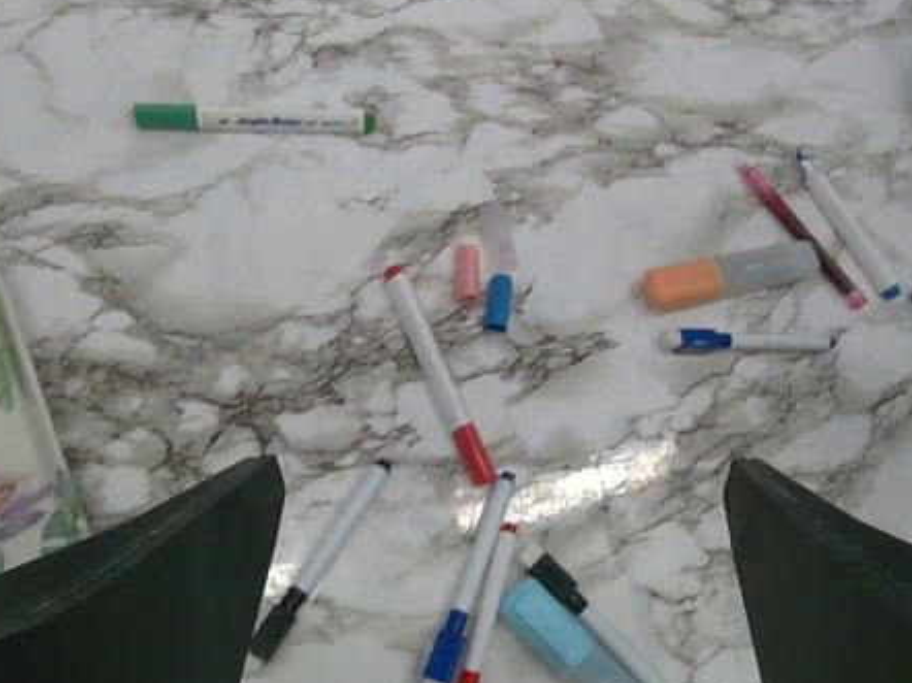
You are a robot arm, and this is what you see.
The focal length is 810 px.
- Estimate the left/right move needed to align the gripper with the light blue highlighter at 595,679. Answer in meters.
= right by 0.033
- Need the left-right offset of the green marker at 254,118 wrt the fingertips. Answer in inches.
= left by 5.6
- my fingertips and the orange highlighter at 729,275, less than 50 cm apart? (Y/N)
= Y
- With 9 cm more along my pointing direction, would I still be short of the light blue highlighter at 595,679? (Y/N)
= N
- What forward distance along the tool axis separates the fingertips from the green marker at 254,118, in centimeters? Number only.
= 29.6
